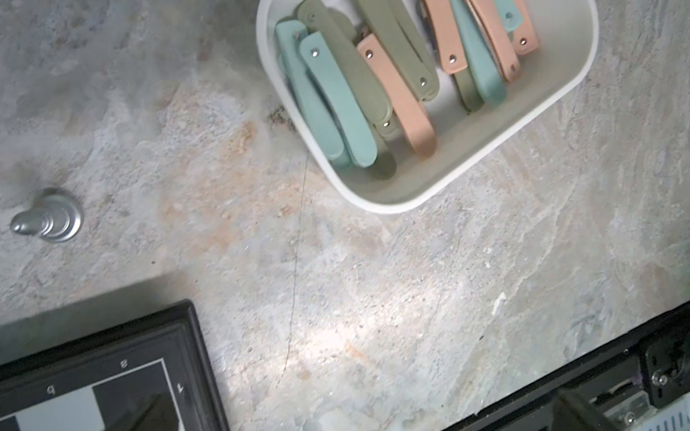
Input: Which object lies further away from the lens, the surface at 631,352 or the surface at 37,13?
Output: the surface at 631,352
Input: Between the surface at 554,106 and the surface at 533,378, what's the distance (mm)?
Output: approx. 243 mm
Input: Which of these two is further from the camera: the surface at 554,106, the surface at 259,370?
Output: the surface at 554,106
